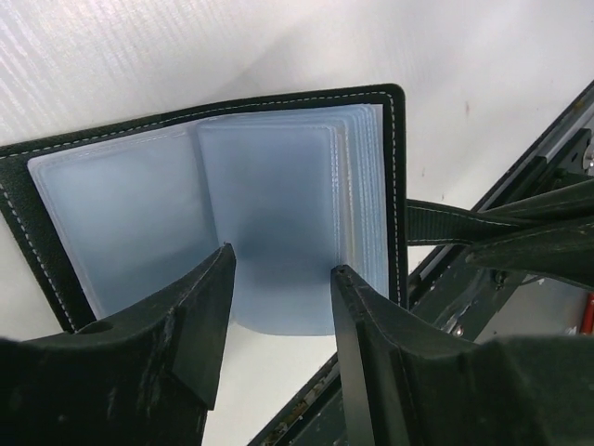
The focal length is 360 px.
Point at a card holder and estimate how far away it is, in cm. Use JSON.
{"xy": [291, 178], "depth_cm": 13.0}
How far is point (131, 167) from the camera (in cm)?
12.8
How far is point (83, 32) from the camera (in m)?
0.12
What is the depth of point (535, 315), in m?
0.49
